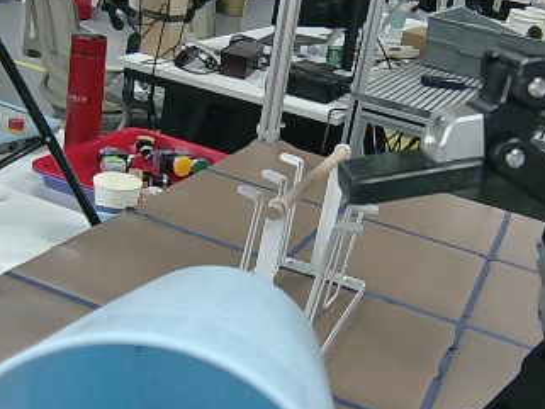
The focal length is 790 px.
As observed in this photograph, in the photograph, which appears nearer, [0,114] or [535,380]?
[535,380]

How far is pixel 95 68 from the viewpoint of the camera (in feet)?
4.665

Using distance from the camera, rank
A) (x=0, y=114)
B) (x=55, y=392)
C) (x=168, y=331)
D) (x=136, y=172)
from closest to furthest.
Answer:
(x=168, y=331) → (x=55, y=392) → (x=136, y=172) → (x=0, y=114)

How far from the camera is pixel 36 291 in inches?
33.84

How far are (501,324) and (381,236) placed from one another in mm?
251

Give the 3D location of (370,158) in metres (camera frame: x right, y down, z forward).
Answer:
(0.028, -0.013, 0.226)

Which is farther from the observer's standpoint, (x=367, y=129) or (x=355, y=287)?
(x=367, y=129)

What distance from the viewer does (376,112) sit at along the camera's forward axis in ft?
6.513

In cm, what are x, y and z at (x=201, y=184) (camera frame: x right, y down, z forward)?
(-11.2, -3.2, 123.8)

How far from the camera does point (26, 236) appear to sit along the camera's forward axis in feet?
3.743

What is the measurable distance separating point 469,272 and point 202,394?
935 millimetres

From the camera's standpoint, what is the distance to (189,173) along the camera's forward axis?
4.716 ft

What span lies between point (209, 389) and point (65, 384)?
0.041 meters

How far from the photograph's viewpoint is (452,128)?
21.2 centimetres

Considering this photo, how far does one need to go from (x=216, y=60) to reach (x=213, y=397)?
2.184 metres

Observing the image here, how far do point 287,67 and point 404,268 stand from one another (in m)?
0.504

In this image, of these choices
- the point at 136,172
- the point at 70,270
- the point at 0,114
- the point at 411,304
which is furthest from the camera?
the point at 0,114

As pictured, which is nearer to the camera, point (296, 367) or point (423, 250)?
point (296, 367)

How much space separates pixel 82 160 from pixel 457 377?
81.1cm

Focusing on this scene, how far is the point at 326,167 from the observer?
866 millimetres

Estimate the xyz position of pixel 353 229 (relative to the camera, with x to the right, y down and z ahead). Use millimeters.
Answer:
(82, 25, 789)

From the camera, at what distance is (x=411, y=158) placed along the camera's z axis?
22.1cm

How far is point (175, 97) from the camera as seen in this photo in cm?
226.2
